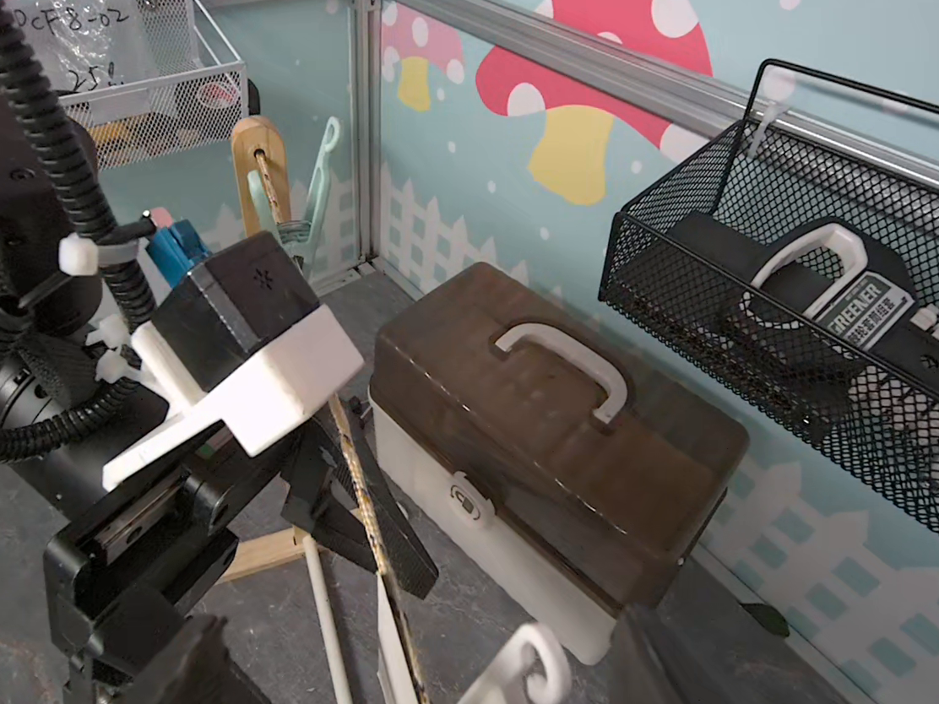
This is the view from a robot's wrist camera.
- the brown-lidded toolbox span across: 0.309 meters.
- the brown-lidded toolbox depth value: 0.467 meters.
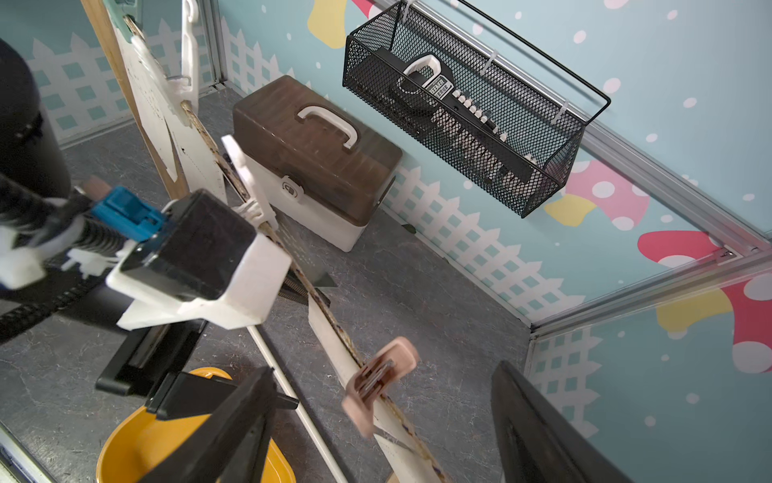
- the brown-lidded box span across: 0.178 meters.
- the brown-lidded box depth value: 0.515 meters.
